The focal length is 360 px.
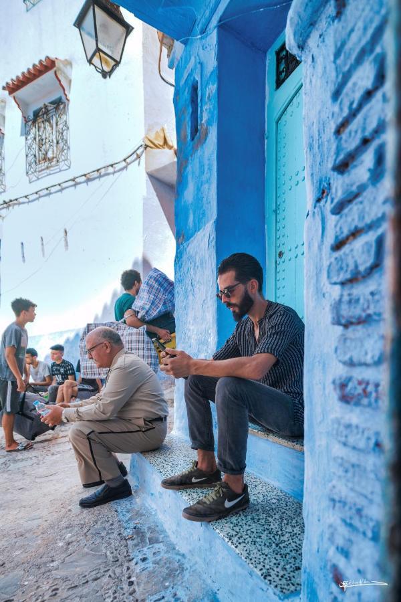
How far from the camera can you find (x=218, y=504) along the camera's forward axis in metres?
1.63

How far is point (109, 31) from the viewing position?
4.41 metres

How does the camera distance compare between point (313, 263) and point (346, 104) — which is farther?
point (313, 263)

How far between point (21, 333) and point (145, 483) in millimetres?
3017

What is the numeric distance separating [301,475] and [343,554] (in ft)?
3.39

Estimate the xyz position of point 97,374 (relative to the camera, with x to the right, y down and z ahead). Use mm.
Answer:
(-1153, 824, 4031)

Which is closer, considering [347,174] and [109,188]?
[347,174]

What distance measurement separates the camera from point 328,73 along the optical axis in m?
0.92

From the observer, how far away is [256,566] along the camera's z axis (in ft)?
4.21

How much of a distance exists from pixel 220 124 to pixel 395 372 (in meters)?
2.97

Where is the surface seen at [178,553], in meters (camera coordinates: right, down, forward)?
(-0.12, 1.33, 1.91)

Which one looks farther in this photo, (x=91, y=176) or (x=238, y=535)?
(x=91, y=176)

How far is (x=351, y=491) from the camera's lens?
791mm

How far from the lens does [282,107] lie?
294 centimetres

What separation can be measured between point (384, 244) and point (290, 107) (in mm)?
2620

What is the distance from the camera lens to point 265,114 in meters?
3.18

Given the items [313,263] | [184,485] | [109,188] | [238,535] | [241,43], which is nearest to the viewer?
[313,263]

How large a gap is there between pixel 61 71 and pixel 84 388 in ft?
28.7

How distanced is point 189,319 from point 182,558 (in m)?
1.79

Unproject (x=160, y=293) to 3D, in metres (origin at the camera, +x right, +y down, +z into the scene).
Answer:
(-0.41, -0.08, 3.71)

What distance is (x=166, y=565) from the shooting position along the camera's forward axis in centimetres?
182

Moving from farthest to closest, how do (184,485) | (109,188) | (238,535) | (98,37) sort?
(109,188) > (98,37) > (184,485) > (238,535)

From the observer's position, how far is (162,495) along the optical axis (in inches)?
89.4
